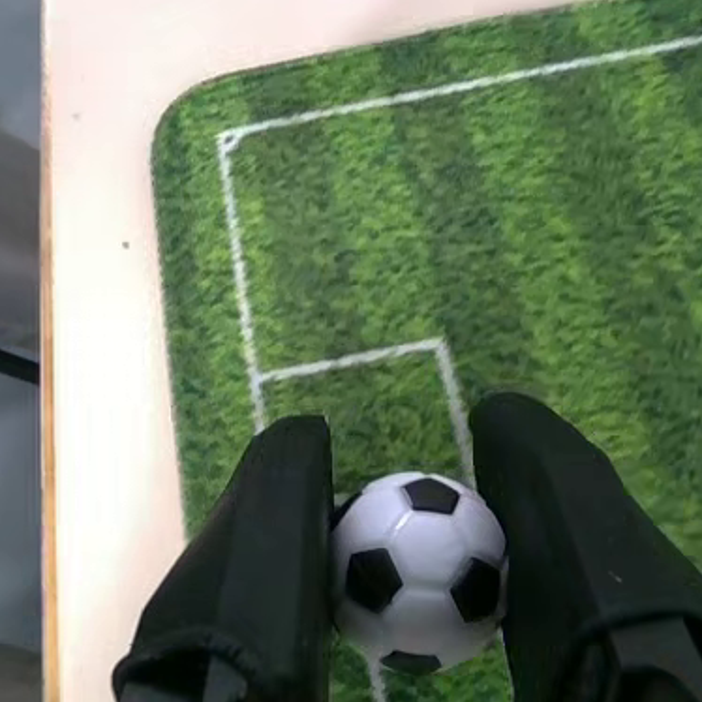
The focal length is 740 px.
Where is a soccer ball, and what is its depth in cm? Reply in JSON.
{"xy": [417, 539], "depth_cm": 7.8}
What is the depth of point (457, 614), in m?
0.08
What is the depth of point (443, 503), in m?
0.08
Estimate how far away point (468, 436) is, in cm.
12.0
